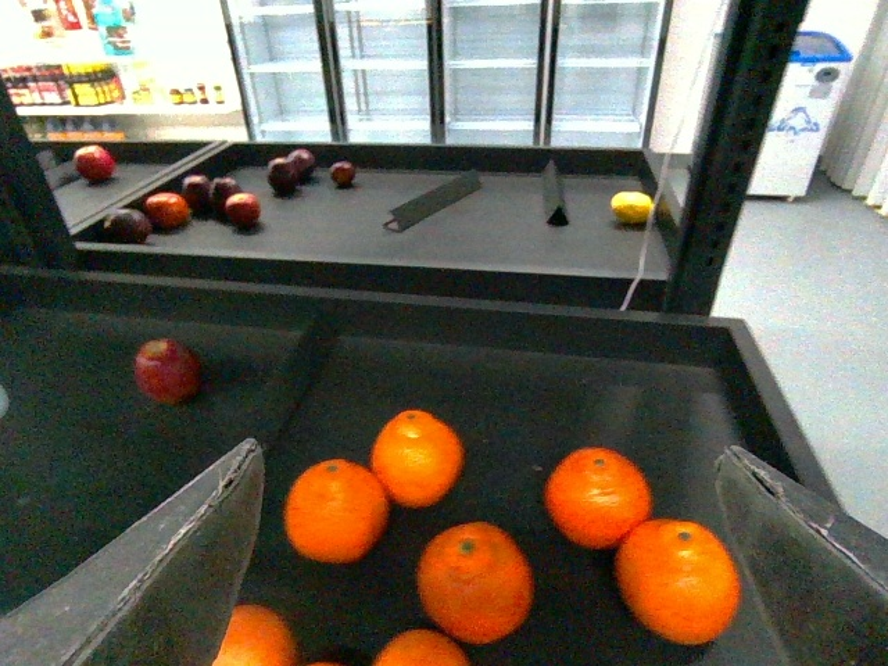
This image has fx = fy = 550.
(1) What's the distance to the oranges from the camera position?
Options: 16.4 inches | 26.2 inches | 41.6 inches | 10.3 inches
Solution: 16.4 inches
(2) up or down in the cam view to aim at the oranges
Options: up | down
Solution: down
